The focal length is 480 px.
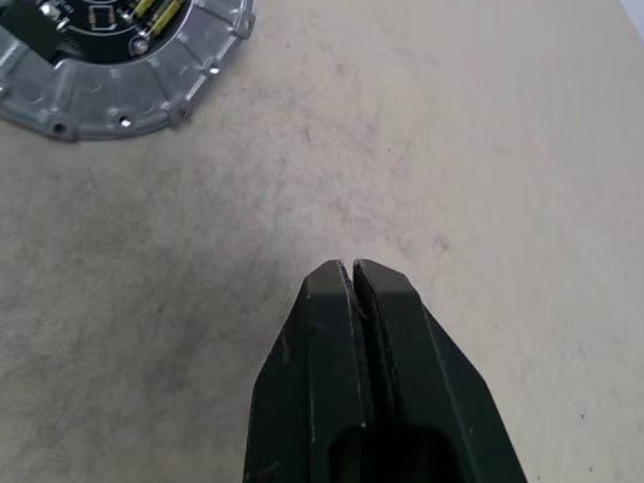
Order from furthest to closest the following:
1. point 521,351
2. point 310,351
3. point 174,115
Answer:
point 521,351
point 174,115
point 310,351

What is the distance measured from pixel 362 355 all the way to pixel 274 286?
0.075 meters

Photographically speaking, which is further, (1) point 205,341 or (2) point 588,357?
(2) point 588,357

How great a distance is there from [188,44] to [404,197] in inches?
4.01

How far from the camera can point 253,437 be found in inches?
2.43

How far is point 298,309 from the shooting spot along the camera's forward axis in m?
0.077

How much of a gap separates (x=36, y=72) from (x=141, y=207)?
4.0cm

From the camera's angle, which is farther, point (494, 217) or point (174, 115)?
point (494, 217)

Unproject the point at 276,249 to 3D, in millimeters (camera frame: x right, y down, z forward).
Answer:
(-14, 3, 144)

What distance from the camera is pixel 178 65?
0.418 ft

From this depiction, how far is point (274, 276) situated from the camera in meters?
0.141

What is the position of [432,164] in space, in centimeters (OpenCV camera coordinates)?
(4.8, -3.4, 21.1)

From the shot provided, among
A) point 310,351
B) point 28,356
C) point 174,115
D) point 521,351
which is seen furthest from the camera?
point 521,351

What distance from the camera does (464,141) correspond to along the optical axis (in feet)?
0.762

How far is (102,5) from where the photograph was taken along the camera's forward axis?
0.115 metres

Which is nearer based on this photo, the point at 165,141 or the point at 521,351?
the point at 165,141

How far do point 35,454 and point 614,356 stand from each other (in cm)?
28.8

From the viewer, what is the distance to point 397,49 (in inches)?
8.48

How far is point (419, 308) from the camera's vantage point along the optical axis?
0.243 feet

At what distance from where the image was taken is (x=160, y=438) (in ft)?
0.354

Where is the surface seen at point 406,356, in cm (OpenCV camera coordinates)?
(1.1, 1.6, 6.6)

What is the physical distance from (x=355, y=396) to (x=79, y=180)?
87 mm

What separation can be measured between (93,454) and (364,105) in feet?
0.494
